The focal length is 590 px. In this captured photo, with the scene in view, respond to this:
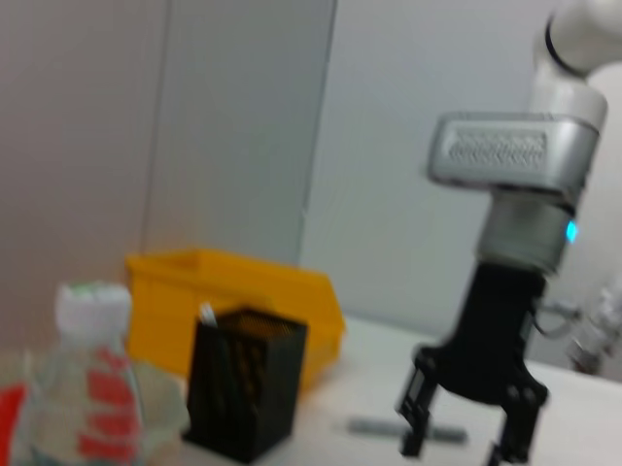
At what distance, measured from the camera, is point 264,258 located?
938 millimetres

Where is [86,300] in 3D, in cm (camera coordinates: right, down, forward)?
(-9.6, 2.9, 26.2)

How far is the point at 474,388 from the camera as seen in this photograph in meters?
0.423

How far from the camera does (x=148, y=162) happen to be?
0.649 meters

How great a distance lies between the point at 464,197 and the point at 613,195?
1.754 metres

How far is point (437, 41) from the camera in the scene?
0.918m

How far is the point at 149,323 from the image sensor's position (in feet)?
2.133

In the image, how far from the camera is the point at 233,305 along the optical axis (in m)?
0.595

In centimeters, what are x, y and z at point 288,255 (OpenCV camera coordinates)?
(-2.8, 3.5, 101.3)

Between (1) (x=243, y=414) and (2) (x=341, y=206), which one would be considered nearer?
(1) (x=243, y=414)

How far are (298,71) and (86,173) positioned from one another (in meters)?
0.439

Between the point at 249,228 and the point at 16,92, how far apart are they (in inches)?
16.88

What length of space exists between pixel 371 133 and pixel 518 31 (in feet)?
0.854

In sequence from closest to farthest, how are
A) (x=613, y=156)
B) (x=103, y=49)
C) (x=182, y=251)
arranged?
(x=103, y=49), (x=182, y=251), (x=613, y=156)

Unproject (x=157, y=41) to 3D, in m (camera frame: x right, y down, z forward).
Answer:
(-0.153, -0.204, 0.625)

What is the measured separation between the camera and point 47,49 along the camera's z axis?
506 millimetres

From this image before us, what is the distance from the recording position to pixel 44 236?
54.2 centimetres

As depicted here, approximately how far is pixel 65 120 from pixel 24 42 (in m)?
0.076

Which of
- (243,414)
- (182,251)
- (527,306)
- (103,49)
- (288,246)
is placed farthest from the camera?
(288,246)

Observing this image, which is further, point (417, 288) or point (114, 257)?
point (417, 288)

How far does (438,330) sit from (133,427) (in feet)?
2.420

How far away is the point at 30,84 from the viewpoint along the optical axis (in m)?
0.499
